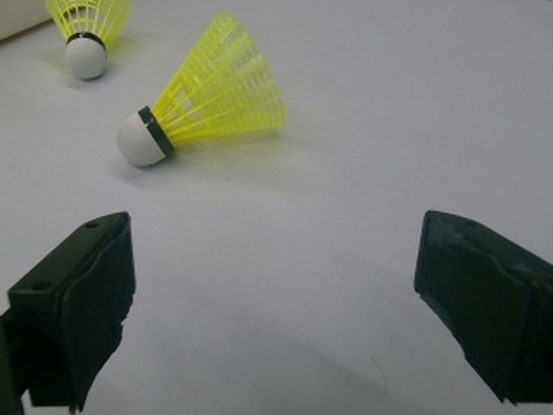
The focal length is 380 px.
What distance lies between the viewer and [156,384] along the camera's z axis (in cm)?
11.9

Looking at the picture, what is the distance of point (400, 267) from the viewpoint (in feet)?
0.497

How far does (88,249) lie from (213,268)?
8.0 cm

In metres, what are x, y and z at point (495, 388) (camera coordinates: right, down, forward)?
(0.042, 0.035, 0.076)

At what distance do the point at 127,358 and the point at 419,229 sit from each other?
126mm

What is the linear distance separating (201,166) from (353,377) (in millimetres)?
121

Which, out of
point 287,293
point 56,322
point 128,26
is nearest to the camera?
point 56,322

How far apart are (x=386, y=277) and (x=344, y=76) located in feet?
0.514

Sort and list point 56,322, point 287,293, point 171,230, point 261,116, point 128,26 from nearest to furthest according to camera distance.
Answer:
point 56,322 → point 287,293 → point 171,230 → point 261,116 → point 128,26

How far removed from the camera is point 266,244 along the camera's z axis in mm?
158

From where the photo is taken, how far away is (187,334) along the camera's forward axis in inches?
5.15

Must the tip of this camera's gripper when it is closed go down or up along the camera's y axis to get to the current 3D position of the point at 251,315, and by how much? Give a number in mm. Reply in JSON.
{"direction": "down", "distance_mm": 33}

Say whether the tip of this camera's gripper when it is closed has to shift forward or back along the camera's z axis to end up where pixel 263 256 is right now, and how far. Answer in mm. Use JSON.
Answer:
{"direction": "forward", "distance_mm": 42}

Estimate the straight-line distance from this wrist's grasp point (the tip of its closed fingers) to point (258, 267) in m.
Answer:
0.042

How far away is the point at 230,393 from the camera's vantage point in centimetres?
11.7

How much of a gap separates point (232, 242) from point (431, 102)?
15.3cm

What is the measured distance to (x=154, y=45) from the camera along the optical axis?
11.67 inches

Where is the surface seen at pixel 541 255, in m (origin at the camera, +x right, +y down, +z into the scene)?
(0.103, 0.019, 0.156)

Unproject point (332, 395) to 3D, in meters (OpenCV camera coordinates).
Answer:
(0.017, 0.058, 0.118)

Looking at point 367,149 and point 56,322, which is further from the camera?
point 367,149

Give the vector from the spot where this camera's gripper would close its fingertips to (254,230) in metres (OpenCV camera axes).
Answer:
(-0.008, 0.004, 0.051)

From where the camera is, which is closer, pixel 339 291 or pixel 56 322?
pixel 56 322

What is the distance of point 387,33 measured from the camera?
0.301 meters

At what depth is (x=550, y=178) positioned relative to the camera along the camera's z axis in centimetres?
18.6

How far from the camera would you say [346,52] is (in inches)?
10.99

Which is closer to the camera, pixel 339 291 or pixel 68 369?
pixel 68 369

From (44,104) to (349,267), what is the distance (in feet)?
0.732
